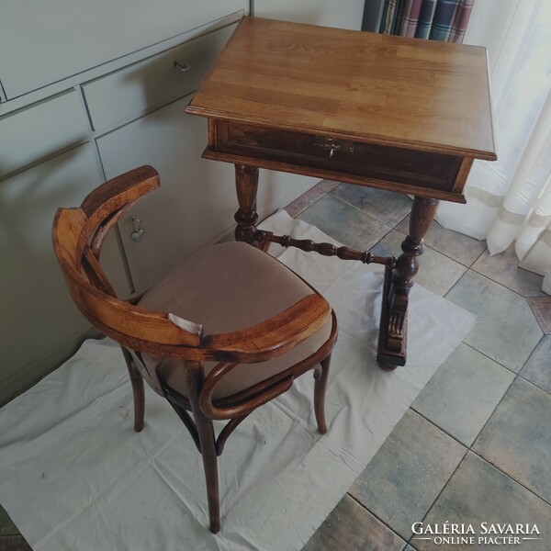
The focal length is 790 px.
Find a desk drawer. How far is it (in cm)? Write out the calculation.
Pixel: (342, 156)
Endpoints: (215, 134), (461, 178)
Apparent span = √((461 − 215)² + (178 − 134)²) = 250 px
Actual span ≈ 57.0 cm
Depth = focal length × actual span / apparent span = 790 × 57.0 / 250 = 180.1 cm
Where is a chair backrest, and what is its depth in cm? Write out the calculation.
Pixel: (151, 323)
Endpoints: (52, 227), (275, 356)
Apparent span = √((275 − 52)² + (356 − 227)²) = 258 px
Actual span ≈ 45.9 cm
Depth = focal length × actual span / apparent span = 790 × 45.9 / 258 = 140.5 cm
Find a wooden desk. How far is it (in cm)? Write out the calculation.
Pixel: (349, 128)
Endpoints: (219, 59), (462, 188)
Apparent span = √((462 − 219)² + (188 − 59)²) = 275 px
Actual span ≈ 63.0 cm
Depth = focal length × actual span / apparent span = 790 × 63.0 / 275 = 181.0 cm
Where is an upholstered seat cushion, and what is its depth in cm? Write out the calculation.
Pixel: (230, 309)
Endpoints: (140, 305), (329, 320)
Apparent span = √((329 − 140)² + (320 − 305)²) = 190 px
Actual span ≈ 41.9 cm
Depth = focal length × actual span / apparent span = 790 × 41.9 / 190 = 174.2 cm
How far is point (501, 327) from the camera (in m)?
2.381
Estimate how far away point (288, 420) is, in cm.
207.6
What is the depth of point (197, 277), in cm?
177.8
